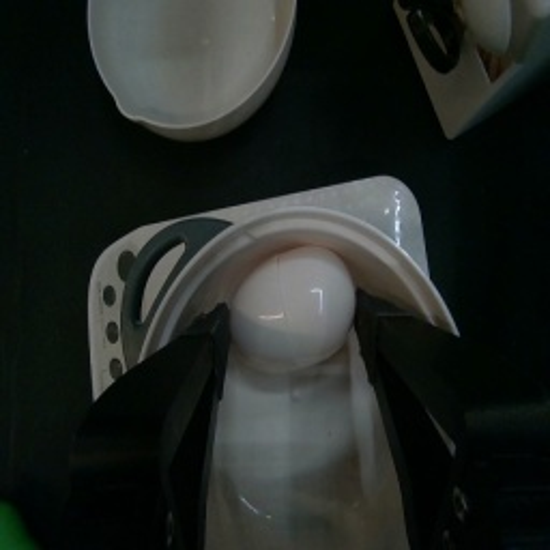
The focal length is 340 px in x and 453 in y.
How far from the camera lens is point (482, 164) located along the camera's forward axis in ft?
0.659

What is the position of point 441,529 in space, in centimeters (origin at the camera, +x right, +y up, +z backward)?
(4.2, -4.9, -8.5)

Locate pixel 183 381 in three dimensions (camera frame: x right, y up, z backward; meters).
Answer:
(-0.024, -0.021, -0.086)

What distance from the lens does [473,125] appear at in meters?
0.198

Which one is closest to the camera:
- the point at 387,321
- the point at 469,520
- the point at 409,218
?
the point at 469,520

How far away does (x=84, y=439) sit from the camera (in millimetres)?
71

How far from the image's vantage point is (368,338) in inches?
5.01

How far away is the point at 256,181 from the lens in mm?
200

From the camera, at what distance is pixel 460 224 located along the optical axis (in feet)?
0.648

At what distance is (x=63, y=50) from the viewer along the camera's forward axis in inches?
8.20

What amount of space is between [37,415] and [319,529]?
16.1cm

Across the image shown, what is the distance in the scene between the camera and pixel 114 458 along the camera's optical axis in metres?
0.070

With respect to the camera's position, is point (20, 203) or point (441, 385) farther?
point (20, 203)

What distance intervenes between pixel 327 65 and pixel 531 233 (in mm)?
143

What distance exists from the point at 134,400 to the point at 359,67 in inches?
7.61

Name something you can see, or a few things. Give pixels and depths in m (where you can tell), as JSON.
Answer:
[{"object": "white bowl", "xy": [190, 61], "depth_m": 0.202}, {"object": "white egg", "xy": [291, 319], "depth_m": 0.122}, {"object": "white cooker", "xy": [160, 280]}]

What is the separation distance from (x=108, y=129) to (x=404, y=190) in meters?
0.173

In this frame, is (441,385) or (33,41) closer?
(441,385)
